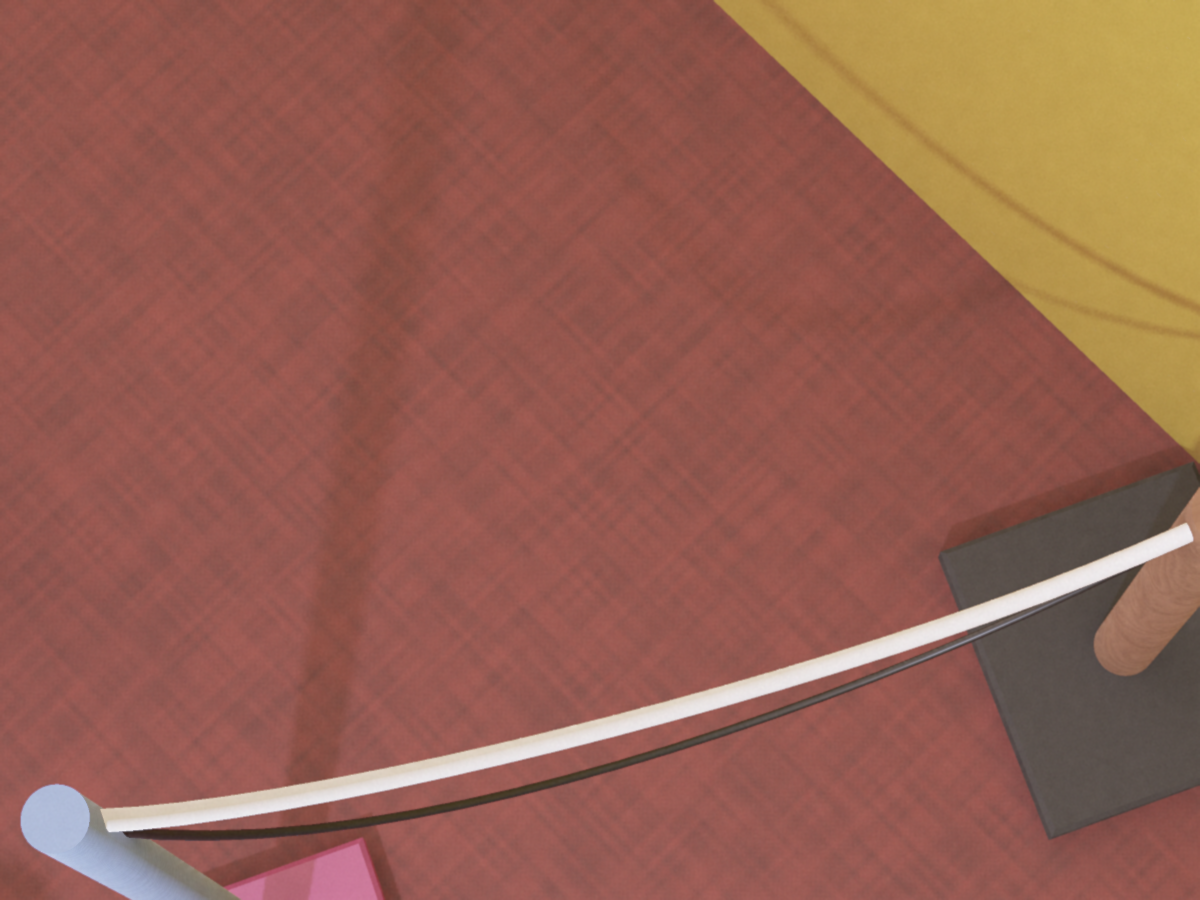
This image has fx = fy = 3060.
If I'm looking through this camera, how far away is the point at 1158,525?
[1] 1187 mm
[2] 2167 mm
[1] 1187 mm
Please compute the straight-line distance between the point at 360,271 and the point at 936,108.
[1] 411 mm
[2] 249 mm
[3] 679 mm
[2] 249 mm
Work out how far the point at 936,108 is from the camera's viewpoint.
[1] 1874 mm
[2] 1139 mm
[2] 1139 mm
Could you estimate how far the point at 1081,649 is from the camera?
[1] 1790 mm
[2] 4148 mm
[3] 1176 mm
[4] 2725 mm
[3] 1176 mm
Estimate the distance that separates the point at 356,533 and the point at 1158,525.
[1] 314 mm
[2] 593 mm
[1] 314 mm
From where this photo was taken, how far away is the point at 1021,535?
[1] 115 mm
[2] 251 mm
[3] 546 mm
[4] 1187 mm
[4] 1187 mm
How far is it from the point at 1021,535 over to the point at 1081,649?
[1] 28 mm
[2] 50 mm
[2] 50 mm
